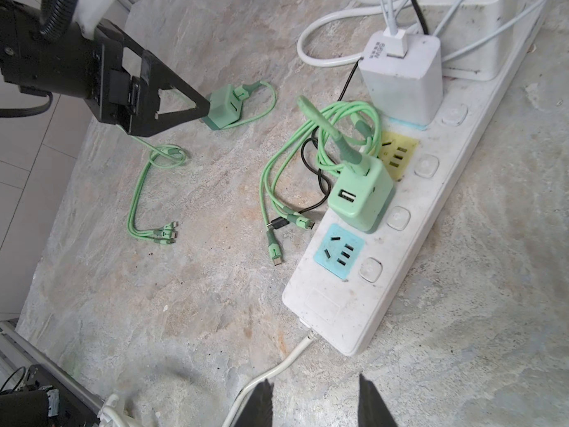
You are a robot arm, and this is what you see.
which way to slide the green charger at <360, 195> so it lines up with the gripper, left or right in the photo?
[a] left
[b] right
a
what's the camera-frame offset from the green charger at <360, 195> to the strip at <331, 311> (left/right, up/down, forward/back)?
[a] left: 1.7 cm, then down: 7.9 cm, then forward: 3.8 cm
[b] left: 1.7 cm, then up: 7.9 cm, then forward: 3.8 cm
a
